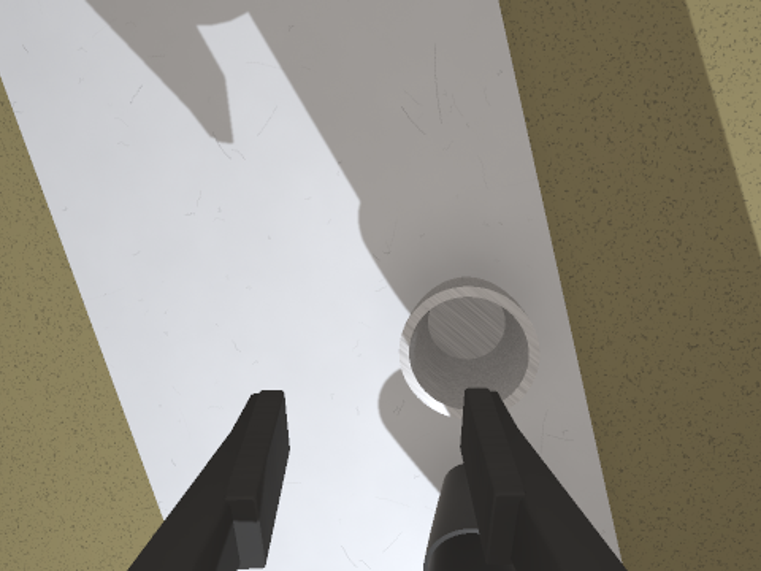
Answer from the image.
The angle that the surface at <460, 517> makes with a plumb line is 5 deg.
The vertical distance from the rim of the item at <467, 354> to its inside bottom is 5.0 cm.
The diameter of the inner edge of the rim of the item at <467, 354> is 4.8 cm.
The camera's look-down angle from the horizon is 76 deg.
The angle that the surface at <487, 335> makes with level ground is 0 deg.
